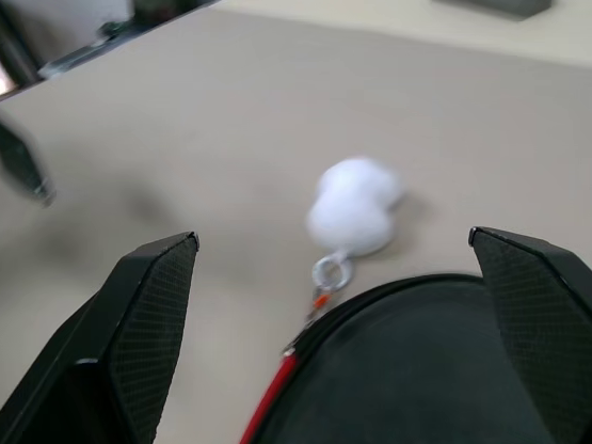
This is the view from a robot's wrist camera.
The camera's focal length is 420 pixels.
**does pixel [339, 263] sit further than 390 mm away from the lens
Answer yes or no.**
No

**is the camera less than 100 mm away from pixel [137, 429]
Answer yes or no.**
Yes

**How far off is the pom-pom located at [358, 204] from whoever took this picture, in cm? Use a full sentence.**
In this image, the depth of the pom-pom located at [358, 204] is roughly 29.1 cm.

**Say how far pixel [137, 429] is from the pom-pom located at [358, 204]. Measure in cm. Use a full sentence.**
Pixel [137, 429] and the pom-pom located at [358, 204] are 23.8 cm apart.

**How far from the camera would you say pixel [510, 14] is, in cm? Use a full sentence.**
Pixel [510, 14] sits 55.5 cm from the camera.

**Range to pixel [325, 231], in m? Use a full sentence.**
From the viewpoint of this photo, pixel [325, 231] is 0.291 m away.

